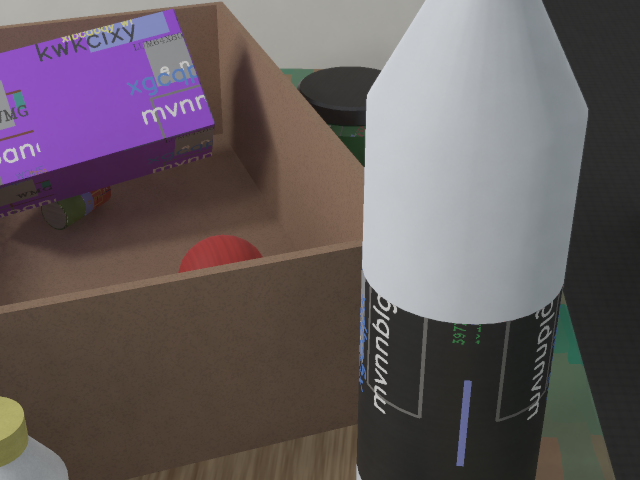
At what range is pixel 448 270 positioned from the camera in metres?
0.414

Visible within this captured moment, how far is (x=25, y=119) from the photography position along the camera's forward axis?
2.362ft

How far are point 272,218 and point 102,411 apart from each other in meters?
0.292

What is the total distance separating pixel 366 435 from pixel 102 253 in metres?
0.331

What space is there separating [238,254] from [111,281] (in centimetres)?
12.5

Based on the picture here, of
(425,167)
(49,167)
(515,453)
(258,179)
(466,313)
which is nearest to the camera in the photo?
(425,167)

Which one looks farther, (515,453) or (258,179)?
(258,179)

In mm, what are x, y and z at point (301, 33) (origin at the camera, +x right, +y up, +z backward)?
(-18, 206, -1051)

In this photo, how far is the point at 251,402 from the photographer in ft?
1.872

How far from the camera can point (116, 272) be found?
0.737 meters

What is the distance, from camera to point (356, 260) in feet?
1.795

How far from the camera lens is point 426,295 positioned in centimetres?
42.4

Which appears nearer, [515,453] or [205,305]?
[515,453]

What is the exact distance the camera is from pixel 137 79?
0.739m

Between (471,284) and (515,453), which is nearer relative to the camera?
(471,284)

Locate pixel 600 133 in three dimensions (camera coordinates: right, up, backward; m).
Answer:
(0.764, 0.290, -2.872)

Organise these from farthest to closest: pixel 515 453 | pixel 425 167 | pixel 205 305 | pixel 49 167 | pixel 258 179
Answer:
pixel 258 179, pixel 49 167, pixel 205 305, pixel 515 453, pixel 425 167

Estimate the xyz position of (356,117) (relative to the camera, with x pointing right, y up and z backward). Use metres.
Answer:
(0.025, 0.085, -0.731)

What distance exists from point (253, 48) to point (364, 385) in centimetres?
37.4

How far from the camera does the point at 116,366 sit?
529mm

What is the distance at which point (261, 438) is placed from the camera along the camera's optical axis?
0.586m

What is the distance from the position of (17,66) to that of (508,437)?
446 mm

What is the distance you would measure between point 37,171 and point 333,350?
0.264 m
